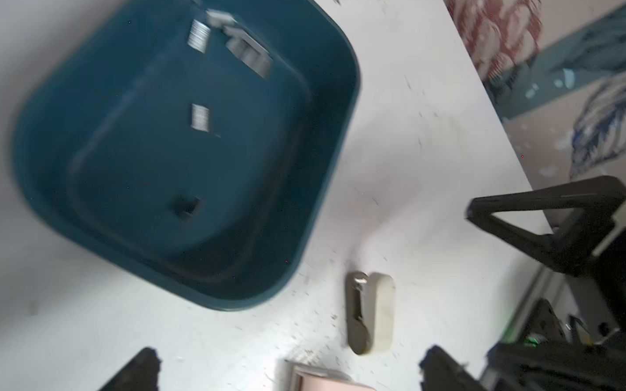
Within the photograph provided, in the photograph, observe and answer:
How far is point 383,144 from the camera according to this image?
37.0 centimetres

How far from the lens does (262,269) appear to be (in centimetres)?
20.5

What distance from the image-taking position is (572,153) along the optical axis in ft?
1.851

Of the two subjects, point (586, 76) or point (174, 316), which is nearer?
point (174, 316)

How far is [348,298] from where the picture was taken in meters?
0.284

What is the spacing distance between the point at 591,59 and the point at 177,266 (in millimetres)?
652

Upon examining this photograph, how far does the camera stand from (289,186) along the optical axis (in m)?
0.255

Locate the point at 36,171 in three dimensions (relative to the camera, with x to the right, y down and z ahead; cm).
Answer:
(-13.3, -1.1, 13.1)

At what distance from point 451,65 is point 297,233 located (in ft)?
1.498

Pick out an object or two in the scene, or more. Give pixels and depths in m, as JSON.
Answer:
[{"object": "staples", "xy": [199, 36], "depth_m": 0.253}]

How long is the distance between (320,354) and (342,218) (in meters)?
0.117

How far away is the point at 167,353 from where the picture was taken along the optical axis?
192 millimetres

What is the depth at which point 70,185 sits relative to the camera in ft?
0.569

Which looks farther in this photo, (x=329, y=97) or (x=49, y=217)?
(x=329, y=97)

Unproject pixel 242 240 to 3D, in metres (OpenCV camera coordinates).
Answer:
(-0.058, 0.034, 0.236)

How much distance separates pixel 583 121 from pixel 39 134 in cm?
71.3

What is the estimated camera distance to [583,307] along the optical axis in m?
0.198

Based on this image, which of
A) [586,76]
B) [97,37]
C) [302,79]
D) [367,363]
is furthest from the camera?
[586,76]
